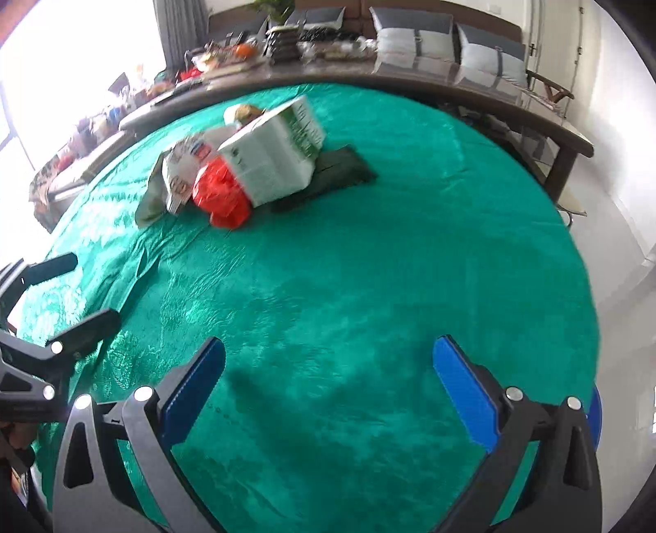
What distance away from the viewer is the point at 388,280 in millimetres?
139

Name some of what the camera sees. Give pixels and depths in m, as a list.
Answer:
- dark green packet (340, 170): 0.183 m

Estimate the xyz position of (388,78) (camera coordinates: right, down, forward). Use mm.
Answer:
(114, -364, 360)

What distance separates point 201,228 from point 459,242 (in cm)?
18.3

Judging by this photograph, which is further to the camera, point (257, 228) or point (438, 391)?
point (257, 228)

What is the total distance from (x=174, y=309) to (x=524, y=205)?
0.295 metres

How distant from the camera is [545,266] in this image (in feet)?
0.453

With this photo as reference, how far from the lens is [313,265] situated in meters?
0.147

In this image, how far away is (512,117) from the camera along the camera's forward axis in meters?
0.340

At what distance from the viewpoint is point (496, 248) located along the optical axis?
0.491 ft

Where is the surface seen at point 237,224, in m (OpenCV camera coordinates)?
(-0.061, -0.033, 0.161)

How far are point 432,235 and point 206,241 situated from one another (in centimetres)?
15.5

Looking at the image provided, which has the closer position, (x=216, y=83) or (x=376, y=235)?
(x=376, y=235)

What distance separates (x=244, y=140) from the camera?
12.2 cm

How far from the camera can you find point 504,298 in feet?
0.416

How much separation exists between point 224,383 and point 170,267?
0.303ft

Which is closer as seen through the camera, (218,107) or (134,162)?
(134,162)

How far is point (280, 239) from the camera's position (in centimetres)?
16.0
